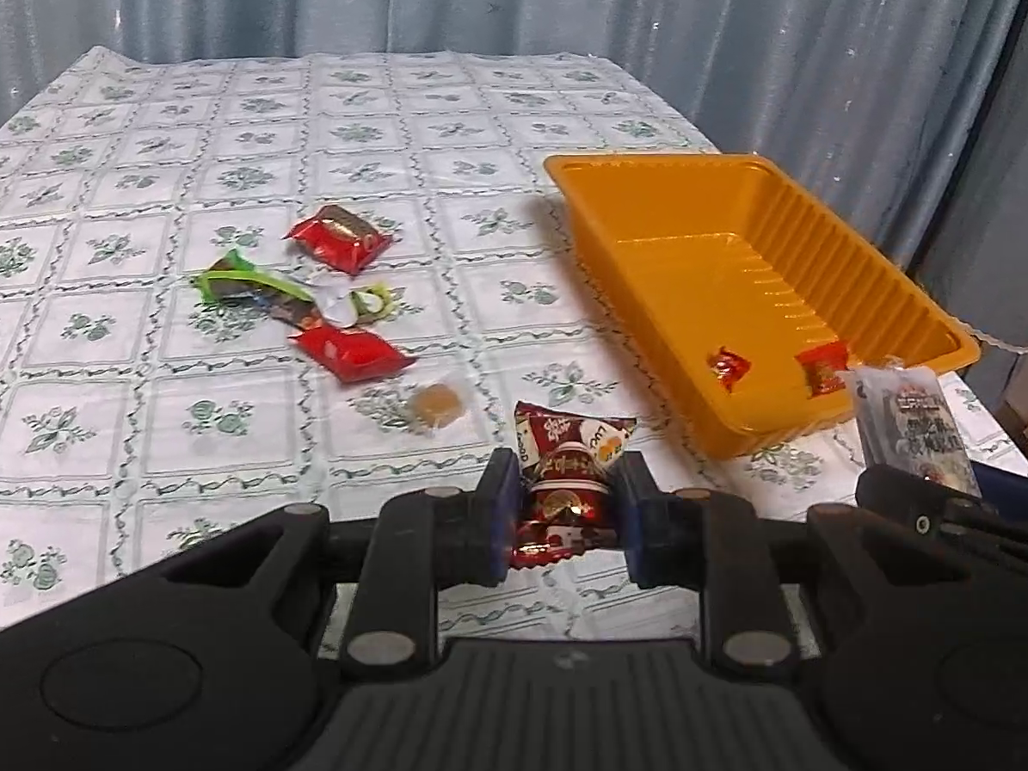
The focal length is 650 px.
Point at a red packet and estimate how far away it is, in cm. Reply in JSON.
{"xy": [360, 356], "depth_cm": 32.9}
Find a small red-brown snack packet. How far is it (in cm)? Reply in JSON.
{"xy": [335, 236], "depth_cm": 41.4}
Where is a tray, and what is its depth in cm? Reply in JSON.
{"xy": [704, 251], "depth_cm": 52.3}
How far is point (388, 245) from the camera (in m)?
0.453
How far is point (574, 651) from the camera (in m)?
0.061
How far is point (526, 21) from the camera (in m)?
0.885
